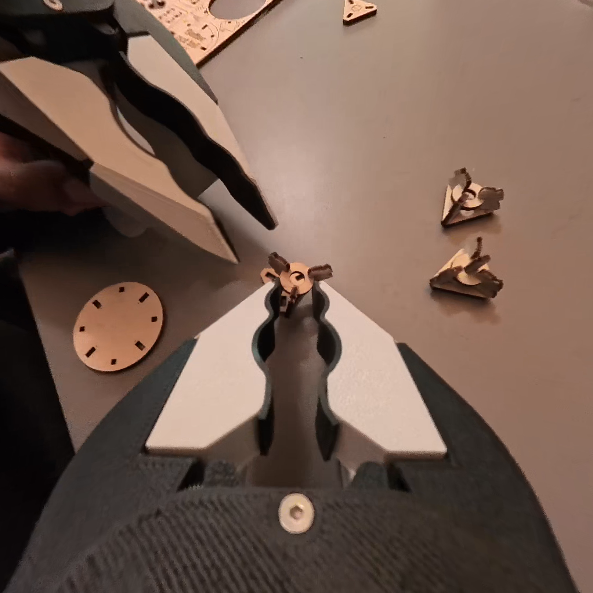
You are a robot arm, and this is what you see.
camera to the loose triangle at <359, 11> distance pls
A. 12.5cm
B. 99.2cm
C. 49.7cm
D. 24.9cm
D
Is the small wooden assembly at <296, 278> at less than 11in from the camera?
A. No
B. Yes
B
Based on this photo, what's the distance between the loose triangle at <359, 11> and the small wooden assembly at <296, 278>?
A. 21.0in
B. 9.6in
B
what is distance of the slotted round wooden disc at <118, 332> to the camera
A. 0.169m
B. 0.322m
A
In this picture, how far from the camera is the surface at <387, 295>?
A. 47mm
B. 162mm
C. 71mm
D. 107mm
B
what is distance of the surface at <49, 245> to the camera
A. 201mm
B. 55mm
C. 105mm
A
